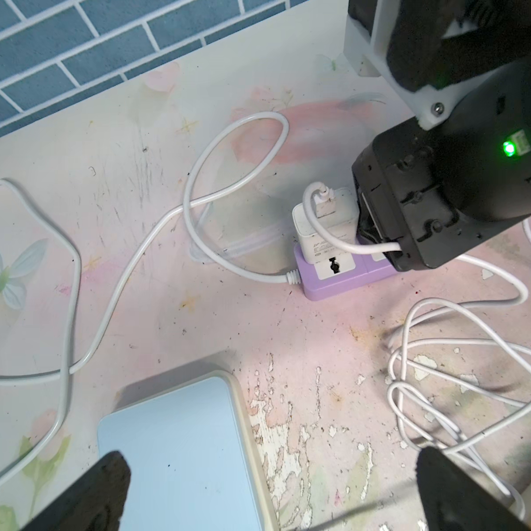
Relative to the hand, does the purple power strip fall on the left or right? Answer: Right.
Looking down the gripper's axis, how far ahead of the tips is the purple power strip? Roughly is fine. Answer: 158 mm.
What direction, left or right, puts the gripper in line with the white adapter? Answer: Right.
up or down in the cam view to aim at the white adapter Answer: Up.
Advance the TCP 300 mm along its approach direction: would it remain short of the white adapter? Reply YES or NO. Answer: NO.
